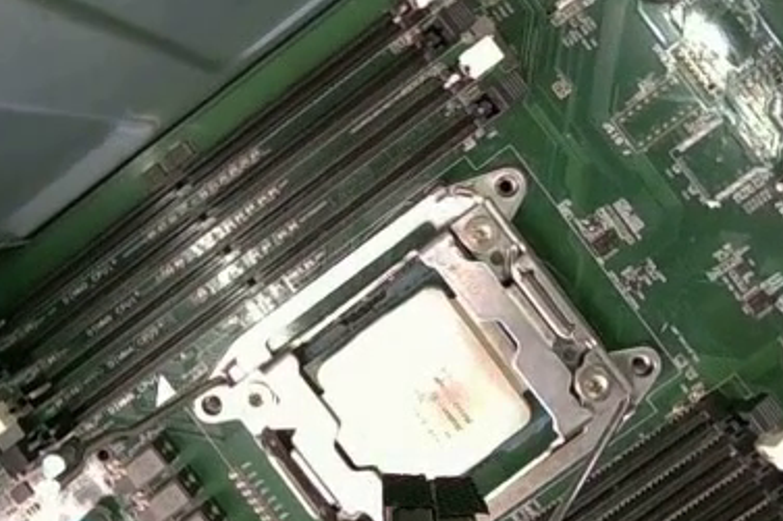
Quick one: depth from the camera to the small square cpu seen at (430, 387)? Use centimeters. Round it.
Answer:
approx. 20 cm
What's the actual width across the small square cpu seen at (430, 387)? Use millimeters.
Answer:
approx. 44 mm
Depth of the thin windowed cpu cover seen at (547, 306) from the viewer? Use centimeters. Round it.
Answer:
approx. 20 cm
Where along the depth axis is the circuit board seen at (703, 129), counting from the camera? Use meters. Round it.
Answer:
approx. 0.20 m
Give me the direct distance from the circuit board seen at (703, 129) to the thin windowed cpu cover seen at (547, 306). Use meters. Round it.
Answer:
approx. 0.06 m
